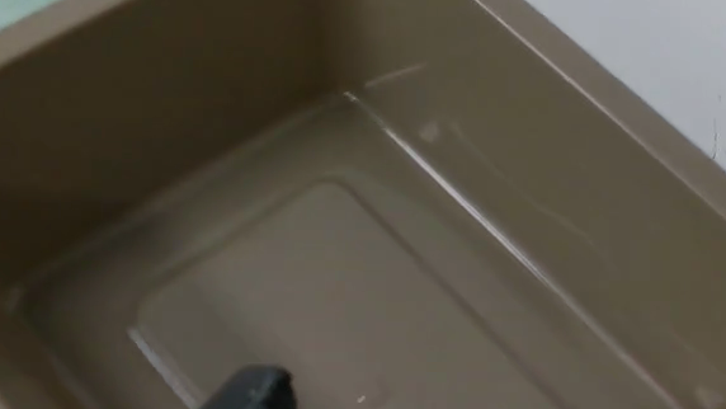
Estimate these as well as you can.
### The point at (526, 85) to the point at (288, 131), how far? (in m) Leave out the unit.
0.125

### Estimate how far from the lens the point at (177, 388) is. (in m) Leave out the unit.
0.429

### How far is it from the point at (689, 267) over to the point at (688, 12)? (in m) Leave out the unit.
0.090

### Which is closer to where the photo was taken from, the point at (688, 12) or the point at (526, 85)?
point at (688, 12)

### How far away does the point at (288, 131) sit from the point where this was shot? (in m) Leave out the unit.
0.491

